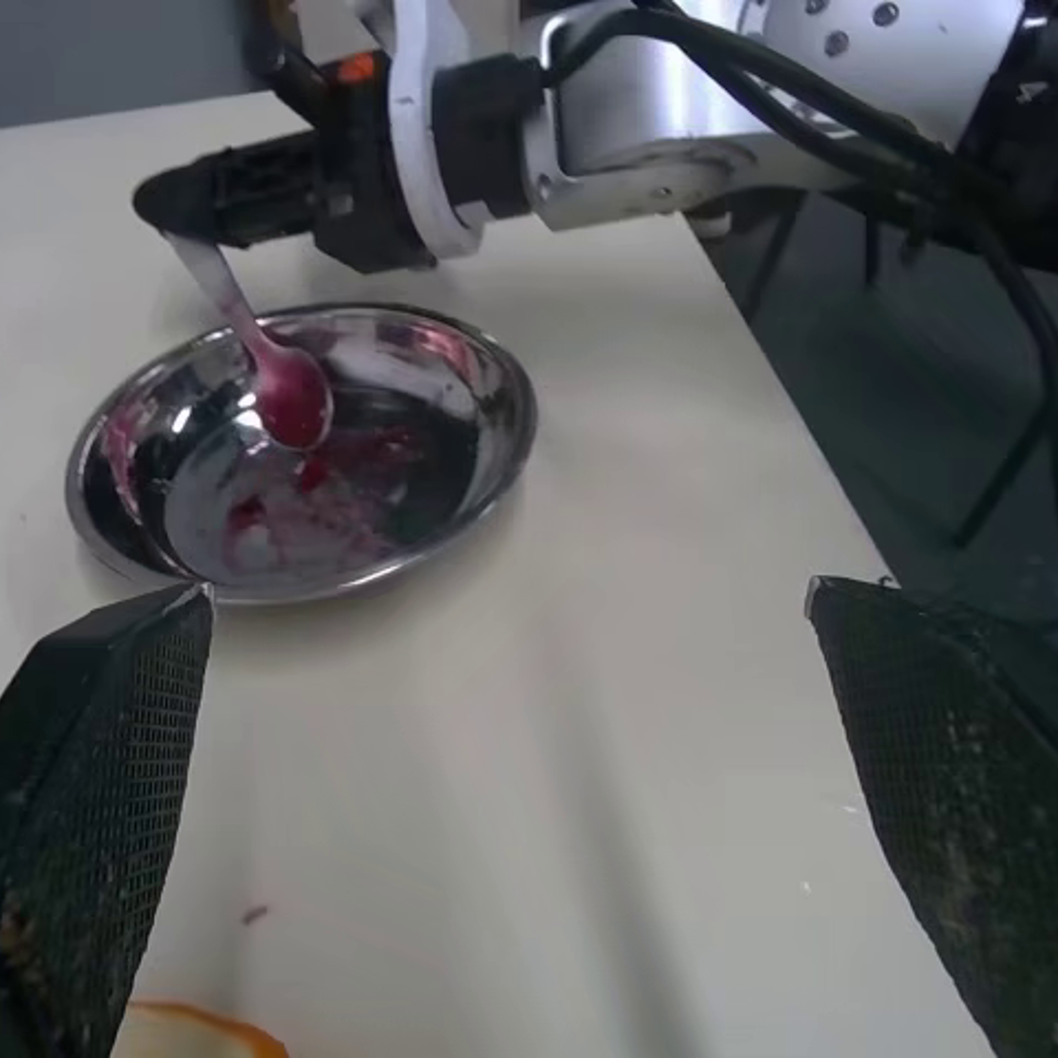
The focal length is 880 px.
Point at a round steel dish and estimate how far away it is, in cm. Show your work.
Pixel: (181, 490)
Edges: (74, 520), (532, 391)
Apparent span = √((532 - 74)² + (520 - 391)²) = 476 px
True span ≈ 13.6 cm
Depth = focal length × true span / apparent span = 880 × 13.6 / 476 = 25.1 cm
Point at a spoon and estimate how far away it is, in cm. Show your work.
Pixel: (294, 408)
Edges: (214, 244), (315, 443)
Apparent span = √((315 - 214)² + (443 - 244)²) = 223 px
True span ≈ 7.6 cm
Depth = focal length × true span / apparent span = 880 × 7.6 / 223 = 30.0 cm
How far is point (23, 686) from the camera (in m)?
0.071
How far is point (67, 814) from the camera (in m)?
0.064
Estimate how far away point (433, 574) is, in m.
0.246
